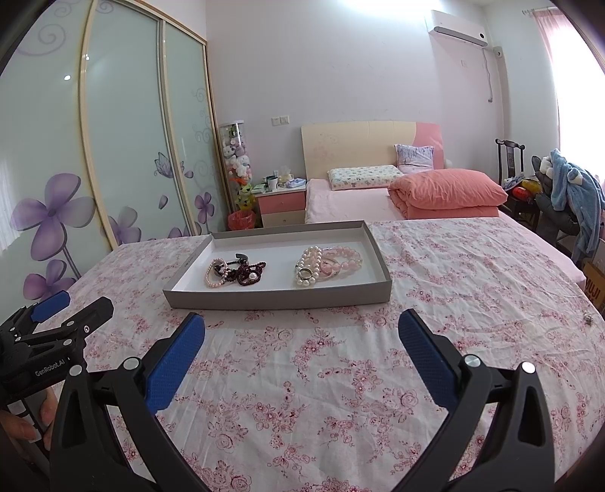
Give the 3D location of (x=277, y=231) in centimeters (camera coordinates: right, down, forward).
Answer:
(-5.0, -3.0, 47.8)

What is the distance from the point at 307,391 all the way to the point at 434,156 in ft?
8.442

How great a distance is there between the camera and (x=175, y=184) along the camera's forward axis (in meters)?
1.523

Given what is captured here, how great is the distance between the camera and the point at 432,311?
25.7 cm

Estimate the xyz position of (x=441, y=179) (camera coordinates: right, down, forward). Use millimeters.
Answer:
(811, -382, 1146)

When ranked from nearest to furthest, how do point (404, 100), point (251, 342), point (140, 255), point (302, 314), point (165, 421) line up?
point (165, 421) < point (251, 342) < point (302, 314) < point (140, 255) < point (404, 100)

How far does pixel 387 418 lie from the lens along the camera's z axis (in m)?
0.152

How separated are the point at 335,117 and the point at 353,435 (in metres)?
2.438

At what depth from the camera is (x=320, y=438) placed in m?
0.145

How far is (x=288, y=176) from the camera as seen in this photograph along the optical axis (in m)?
2.238

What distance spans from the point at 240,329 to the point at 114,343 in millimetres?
213

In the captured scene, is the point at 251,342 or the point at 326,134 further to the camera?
the point at 326,134

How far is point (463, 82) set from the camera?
1700mm

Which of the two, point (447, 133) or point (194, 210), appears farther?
point (447, 133)

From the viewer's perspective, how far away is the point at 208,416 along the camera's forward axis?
166 millimetres

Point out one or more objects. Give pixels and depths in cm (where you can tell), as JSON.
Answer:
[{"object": "dark band", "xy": [236, 273]}, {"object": "shallow grey tray", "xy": [276, 297], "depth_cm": 29.0}, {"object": "ring", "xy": [327, 265]}, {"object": "pink floral cloth", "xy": [473, 273], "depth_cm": 30.4}]

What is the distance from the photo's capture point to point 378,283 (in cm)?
27.3

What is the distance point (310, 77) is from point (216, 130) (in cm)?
112.6
